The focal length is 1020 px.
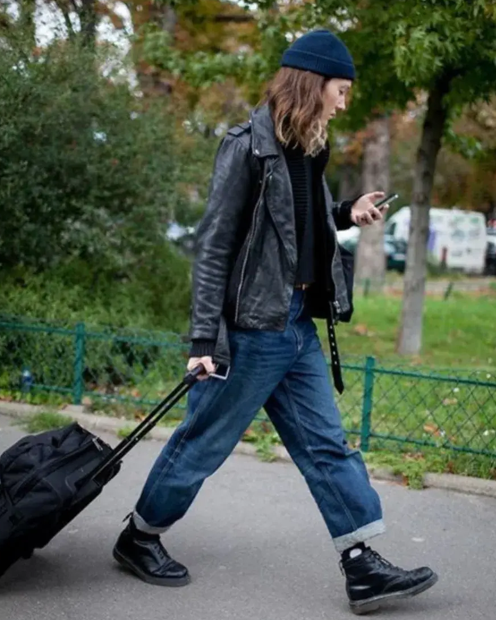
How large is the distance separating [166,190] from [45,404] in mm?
2778

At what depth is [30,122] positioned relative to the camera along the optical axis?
7951 millimetres

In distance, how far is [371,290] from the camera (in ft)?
66.4

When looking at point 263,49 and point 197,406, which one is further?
point 263,49

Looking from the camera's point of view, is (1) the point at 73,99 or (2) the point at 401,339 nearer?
(1) the point at 73,99

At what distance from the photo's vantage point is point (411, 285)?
10964 mm

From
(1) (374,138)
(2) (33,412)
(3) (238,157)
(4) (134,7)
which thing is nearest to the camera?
(3) (238,157)

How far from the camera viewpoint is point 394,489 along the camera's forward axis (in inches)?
223

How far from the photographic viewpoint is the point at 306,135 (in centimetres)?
377

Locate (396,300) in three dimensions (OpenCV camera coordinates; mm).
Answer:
(2593, -173, 17827)

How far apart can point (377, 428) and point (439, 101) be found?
499 centimetres

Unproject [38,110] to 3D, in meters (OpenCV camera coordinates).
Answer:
(-1.67, -1.59, 8.14)

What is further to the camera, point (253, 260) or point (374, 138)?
point (374, 138)

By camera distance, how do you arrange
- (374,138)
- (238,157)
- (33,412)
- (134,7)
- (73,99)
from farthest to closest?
(374,138) > (134,7) > (73,99) > (33,412) > (238,157)

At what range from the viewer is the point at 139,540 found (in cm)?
420

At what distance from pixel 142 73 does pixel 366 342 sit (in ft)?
16.6

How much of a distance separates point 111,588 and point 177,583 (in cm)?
27

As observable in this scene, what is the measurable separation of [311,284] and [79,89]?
523cm

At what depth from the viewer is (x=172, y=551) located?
4.62 m

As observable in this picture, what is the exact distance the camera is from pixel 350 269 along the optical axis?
405cm

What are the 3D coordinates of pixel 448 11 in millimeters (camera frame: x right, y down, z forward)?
(1618, -2414, 8241)

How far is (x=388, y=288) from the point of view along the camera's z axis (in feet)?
67.5

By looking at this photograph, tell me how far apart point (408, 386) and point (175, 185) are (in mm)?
3255
